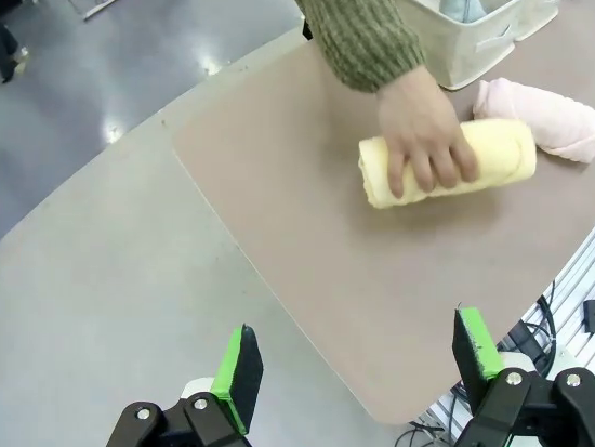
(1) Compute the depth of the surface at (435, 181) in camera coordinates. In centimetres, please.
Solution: About 42cm
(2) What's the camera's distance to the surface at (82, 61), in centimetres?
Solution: About 228cm
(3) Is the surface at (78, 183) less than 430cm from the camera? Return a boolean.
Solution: True
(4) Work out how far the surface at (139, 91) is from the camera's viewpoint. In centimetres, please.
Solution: About 202cm
